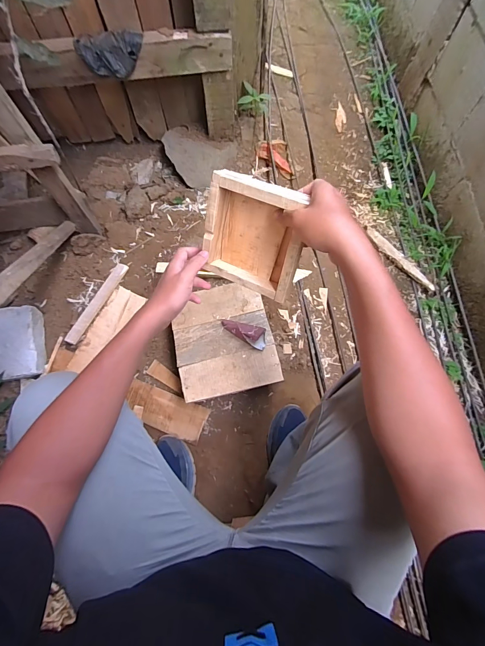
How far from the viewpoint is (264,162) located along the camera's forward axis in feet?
3.823

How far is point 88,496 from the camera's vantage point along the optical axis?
16.79 inches

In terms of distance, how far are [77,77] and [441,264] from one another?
1181 mm

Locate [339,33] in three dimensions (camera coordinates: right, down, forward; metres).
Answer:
(0.427, -1.273, 1.418)

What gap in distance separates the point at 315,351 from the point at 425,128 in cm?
88.8

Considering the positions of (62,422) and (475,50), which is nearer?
(62,422)

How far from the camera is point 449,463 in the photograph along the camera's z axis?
30.2cm

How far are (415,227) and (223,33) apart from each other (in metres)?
0.806

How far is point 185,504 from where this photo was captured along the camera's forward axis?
517 mm

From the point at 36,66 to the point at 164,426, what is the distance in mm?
976

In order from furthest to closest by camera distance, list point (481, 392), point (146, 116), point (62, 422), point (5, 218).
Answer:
point (146, 116)
point (5, 218)
point (481, 392)
point (62, 422)

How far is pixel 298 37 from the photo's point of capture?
1419 mm

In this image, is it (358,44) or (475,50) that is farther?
(358,44)

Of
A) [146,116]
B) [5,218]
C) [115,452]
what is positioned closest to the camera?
[115,452]

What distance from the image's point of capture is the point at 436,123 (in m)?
1.055

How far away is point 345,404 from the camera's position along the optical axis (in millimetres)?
421

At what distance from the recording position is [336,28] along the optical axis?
4.697 feet

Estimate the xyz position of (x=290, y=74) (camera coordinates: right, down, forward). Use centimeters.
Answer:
(19.4, -101.3, 131.5)

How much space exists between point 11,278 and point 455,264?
45.20 inches

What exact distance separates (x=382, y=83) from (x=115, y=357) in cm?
153.2

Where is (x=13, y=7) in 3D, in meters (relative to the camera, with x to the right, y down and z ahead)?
(-0.560, -0.774, 0.791)

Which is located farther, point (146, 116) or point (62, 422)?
point (146, 116)

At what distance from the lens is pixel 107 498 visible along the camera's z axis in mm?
438
